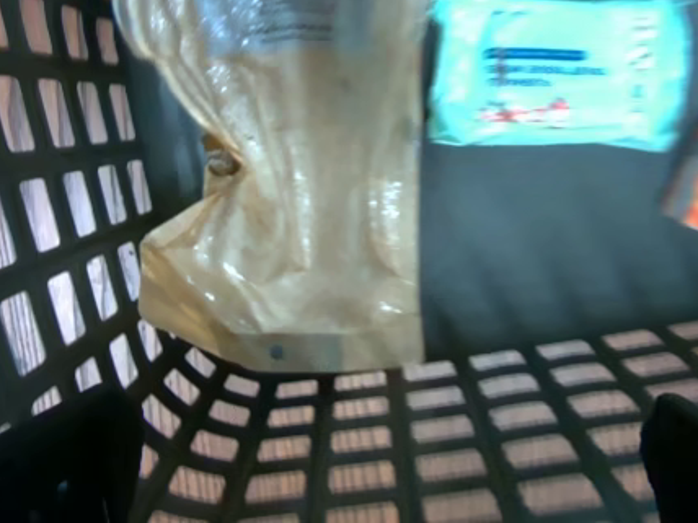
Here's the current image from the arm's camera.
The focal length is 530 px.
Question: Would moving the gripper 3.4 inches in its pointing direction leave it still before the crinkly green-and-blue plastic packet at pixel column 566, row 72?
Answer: Yes

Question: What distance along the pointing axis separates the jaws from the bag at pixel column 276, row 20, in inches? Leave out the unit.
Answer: 6.2

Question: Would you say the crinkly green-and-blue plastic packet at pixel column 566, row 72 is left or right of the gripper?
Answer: right

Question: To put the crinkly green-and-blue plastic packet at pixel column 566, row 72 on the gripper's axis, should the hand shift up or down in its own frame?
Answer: up

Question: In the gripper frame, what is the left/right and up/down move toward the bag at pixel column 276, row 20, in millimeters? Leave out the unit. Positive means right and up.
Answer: -44, 55

